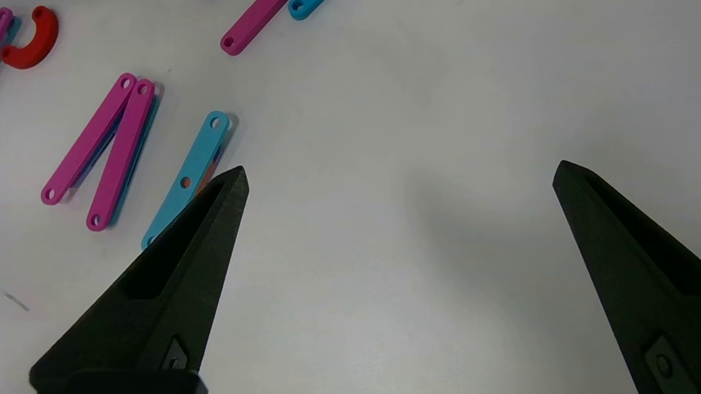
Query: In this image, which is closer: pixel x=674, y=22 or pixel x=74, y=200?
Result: Pixel x=674, y=22
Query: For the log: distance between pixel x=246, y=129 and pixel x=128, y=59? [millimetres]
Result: 148 millimeters
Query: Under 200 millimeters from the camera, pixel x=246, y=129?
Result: No
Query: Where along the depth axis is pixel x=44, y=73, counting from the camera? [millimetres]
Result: 396 millimeters
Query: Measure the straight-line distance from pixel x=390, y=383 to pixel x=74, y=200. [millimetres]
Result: 301 millimeters
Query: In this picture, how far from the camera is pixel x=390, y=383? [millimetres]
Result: 243 millimeters
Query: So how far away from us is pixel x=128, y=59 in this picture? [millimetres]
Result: 367 millimeters
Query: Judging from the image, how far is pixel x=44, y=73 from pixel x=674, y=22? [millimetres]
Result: 520 millimeters
